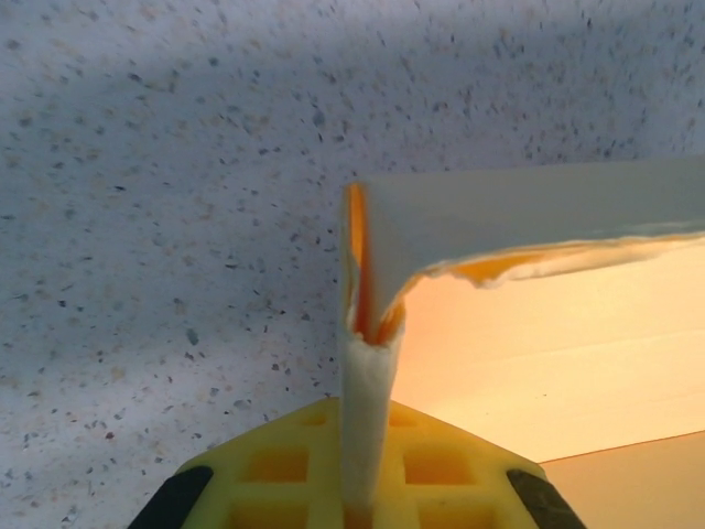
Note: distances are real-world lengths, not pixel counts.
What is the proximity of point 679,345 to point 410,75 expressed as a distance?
13.1cm

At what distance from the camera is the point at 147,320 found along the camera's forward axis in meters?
0.140

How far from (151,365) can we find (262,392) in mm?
38

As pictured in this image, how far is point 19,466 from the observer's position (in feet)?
0.443

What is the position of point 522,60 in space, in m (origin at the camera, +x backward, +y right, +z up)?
(-0.160, 0.064, 0.077)

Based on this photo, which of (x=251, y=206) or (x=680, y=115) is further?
(x=680, y=115)

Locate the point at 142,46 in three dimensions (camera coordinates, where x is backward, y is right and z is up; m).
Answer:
(-0.138, -0.068, 0.071)

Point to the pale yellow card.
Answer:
(366, 363)

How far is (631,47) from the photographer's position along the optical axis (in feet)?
0.550

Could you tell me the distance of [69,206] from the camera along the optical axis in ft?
0.446

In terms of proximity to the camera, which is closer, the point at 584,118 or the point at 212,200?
the point at 212,200

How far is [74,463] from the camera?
0.451ft

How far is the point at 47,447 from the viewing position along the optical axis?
13.6 cm

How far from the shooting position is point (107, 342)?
0.454 feet

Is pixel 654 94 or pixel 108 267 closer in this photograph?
pixel 108 267

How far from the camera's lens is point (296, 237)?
0.148 m

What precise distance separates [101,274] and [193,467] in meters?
0.098

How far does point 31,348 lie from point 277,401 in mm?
80
